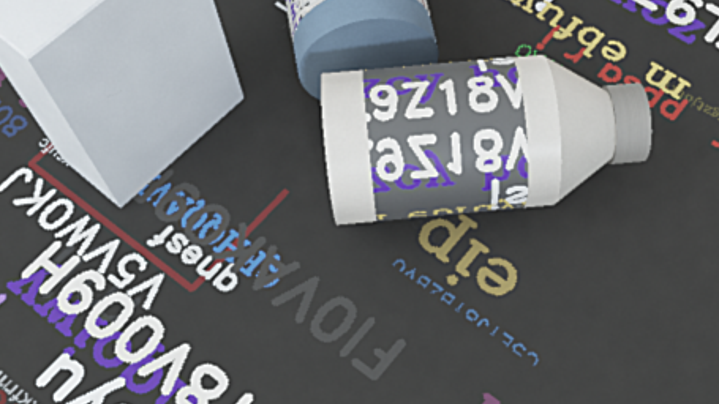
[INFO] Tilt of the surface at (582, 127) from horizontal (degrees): 45°
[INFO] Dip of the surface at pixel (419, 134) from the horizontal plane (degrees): 27°
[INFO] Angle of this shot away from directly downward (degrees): 29°
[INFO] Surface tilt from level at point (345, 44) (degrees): 90°
